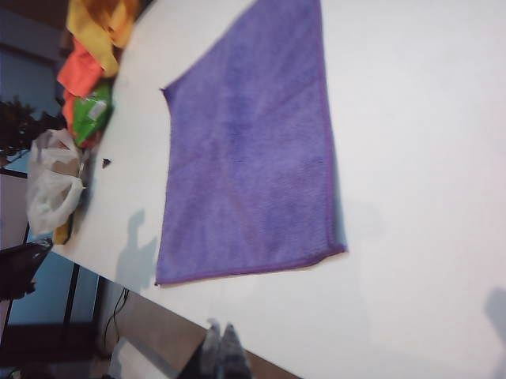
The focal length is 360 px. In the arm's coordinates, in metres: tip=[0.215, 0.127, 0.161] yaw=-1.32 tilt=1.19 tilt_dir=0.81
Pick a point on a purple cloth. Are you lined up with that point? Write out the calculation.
Purple cloth: pixel (250, 203)
Going straight down, the gripper lands at: (468, 331)
Offset right in the picture ≈ -0.168 m
Offset up in the picture ≈ 0.103 m
Picture right, in the arm's axes = (cos(yaw), sin(yaw)) = (cos(-1.32), sin(-1.32)) = (0.248, -0.969)
Picture up, in the arm's axes = (-sin(yaw), cos(yaw)) = (0.969, 0.248)
Move = offset right × picture right + offset up × picture up = -0.168 × (0.248, -0.969) + 0.103 × (0.969, 0.248) = (0.058, 0.188) m
Goal = tip + move = (0.215, 0.127) + (0.058, 0.188) = (0.273, 0.315) m
Distance to move = √(0.058² + 0.188²) = 0.197 m
Lined up (within 0.02 m)? 0.197 ≥ 0.02, so no
